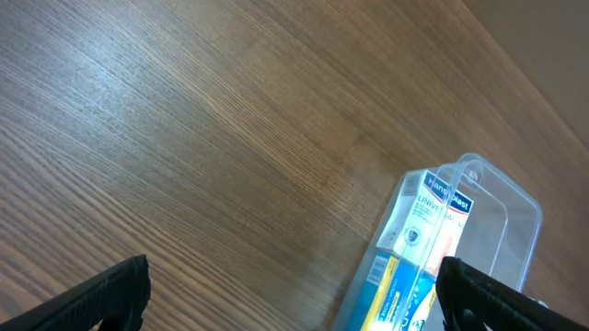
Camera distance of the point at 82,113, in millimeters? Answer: About 272 millimetres.
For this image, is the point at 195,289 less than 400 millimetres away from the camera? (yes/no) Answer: Yes.
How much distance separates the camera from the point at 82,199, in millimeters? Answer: About 267 millimetres.
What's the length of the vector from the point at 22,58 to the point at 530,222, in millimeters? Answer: About 533 millimetres.
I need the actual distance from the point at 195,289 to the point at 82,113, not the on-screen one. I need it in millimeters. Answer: About 197 millimetres.
